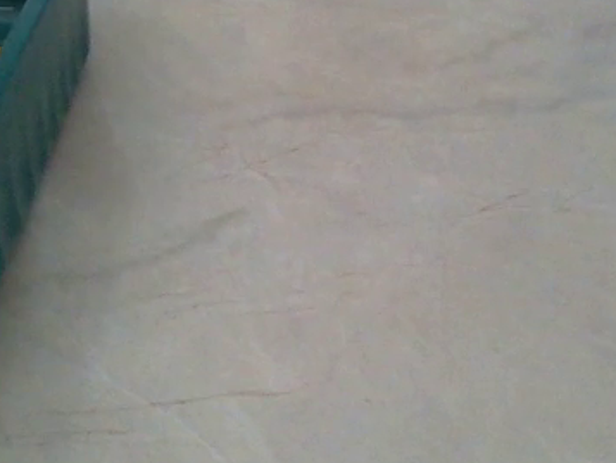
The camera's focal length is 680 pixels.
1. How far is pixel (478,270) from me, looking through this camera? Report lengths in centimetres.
around 21.8 centimetres
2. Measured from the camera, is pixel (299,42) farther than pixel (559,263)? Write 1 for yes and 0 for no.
1
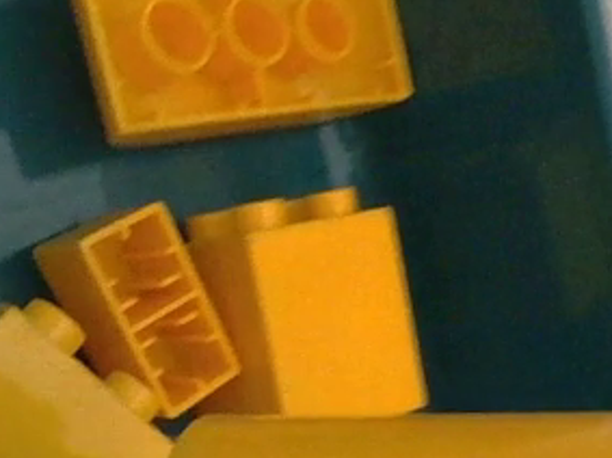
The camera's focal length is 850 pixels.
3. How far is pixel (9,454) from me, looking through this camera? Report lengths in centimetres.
around 11.4 centimetres
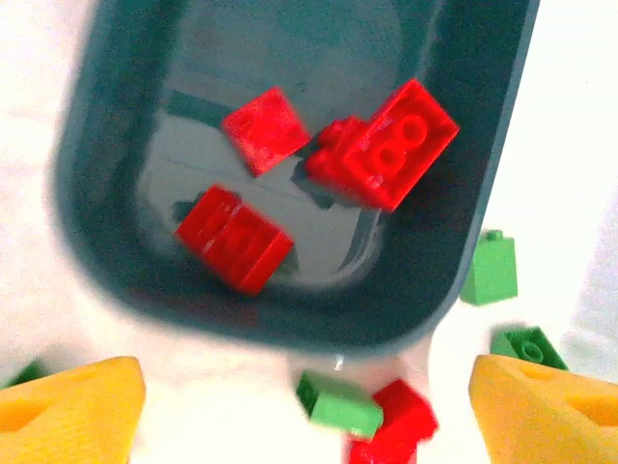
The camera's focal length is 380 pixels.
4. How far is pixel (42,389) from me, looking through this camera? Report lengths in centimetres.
around 7.3 centimetres
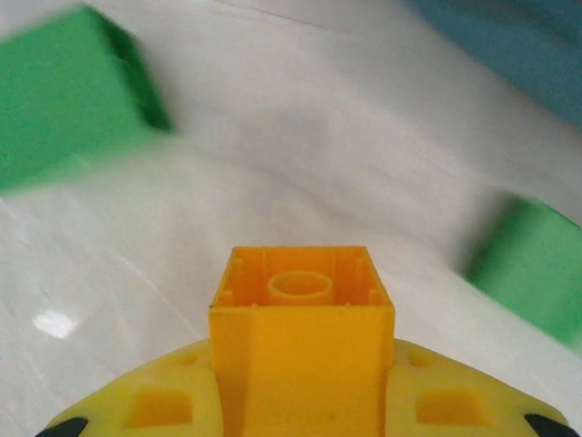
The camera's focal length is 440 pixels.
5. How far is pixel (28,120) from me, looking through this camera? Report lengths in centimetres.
around 9.9 centimetres
